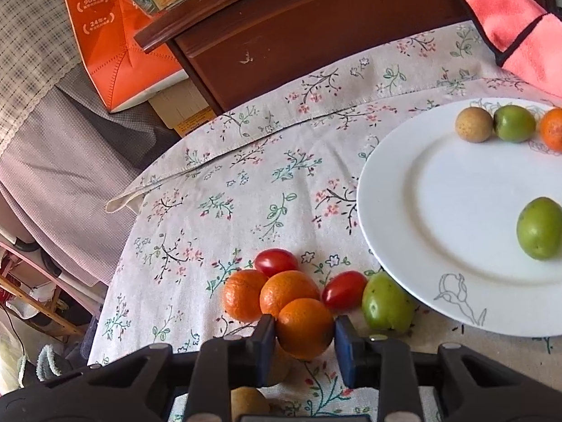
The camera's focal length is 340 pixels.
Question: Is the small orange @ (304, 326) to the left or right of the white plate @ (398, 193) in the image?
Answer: left

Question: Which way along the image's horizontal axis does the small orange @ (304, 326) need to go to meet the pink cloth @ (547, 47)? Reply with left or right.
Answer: right

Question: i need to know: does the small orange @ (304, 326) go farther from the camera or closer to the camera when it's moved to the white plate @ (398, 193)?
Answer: farther

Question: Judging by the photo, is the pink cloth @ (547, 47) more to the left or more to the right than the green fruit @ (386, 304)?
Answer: right

